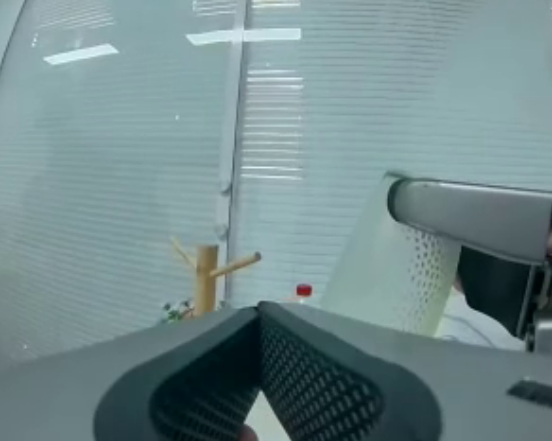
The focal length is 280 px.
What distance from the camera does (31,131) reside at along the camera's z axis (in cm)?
76.7

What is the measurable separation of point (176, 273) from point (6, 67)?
1132mm

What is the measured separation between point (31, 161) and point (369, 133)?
1.067m

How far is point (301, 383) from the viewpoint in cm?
8.7

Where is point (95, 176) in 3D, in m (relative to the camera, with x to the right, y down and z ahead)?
(-0.525, -0.109, 0.737)

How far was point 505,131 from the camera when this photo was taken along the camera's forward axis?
604 mm

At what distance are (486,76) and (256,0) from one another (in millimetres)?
687

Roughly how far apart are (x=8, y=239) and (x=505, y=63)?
1677mm

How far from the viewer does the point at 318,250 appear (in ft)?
2.231

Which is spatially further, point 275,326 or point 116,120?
point 116,120

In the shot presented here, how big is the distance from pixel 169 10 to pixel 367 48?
0.616 meters

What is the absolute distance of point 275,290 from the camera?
69.7cm

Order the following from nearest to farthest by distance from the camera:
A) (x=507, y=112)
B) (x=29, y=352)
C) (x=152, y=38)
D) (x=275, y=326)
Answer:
(x=275, y=326), (x=507, y=112), (x=152, y=38), (x=29, y=352)

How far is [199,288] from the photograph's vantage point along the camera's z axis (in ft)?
0.937

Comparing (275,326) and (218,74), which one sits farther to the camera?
(218,74)

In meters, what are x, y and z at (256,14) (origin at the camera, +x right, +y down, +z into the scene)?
(-0.054, -0.577, 0.668)

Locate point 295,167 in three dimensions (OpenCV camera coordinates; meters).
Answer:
(0.048, -0.126, 0.676)

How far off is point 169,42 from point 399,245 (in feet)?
2.783

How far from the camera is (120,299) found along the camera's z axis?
742 mm

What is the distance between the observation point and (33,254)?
0.779m

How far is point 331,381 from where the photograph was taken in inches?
2.92

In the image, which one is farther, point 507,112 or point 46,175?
point 46,175

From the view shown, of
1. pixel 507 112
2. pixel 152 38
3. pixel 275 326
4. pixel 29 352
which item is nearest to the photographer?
pixel 275 326
